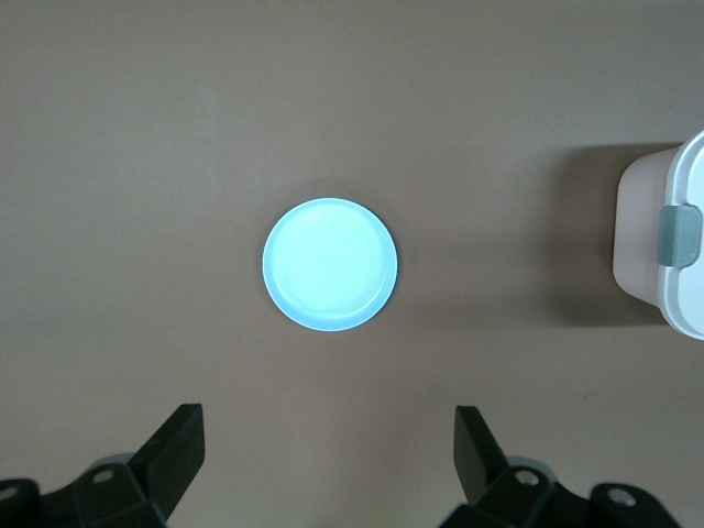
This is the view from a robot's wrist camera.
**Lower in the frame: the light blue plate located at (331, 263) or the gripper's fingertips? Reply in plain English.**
In the frame, the gripper's fingertips appear lower than the light blue plate located at (331, 263).

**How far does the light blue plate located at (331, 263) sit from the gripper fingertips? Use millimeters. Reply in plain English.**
The Euclidean distance from the gripper fingertips to the light blue plate located at (331, 263) is 445 mm.

